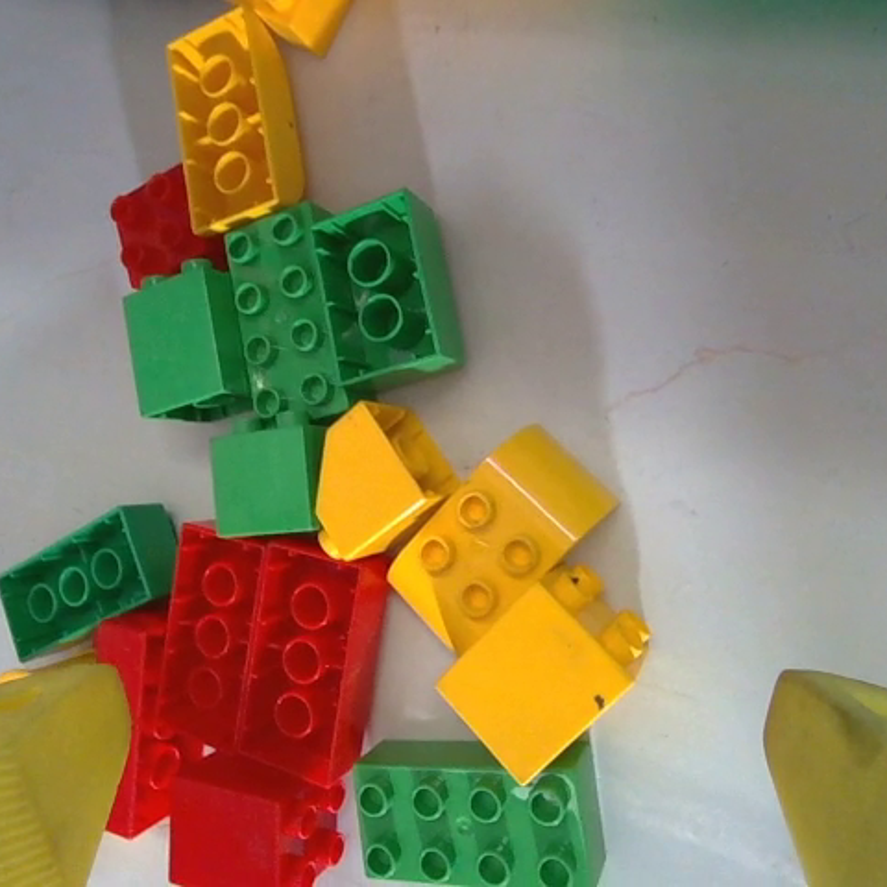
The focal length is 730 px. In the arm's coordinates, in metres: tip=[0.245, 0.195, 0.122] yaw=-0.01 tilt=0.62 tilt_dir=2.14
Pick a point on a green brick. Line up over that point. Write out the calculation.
Green brick: at (479, 814)
Spot straight below the gripper: (575, 602)
Error right in the image ≈ -0.026 m
Error up in the image ≈ -0.057 m
Image right, in the arm's axes = (cos(yaw), sin(yaw)) = (cos(-0.01), sin(-0.01)) = (1.000, -0.010)
Image up, in the arm's axes = (-sin(yaw), cos(yaw)) = (0.010, 1.000)
Move = error right × image right + error up × image up = -0.026 × (1.000, -0.010) + (-0.057) × (0.010, 1.000) = (-0.027, -0.057) m
Target = tip + move = (0.245, 0.195) + (-0.027, -0.057) = (0.218, 0.138) m
Distance to move = √((-0.027)² + (-0.057)²) = 0.063 m
Already lined up (within 0.02 m)? 0.063 ≥ 0.02, so no
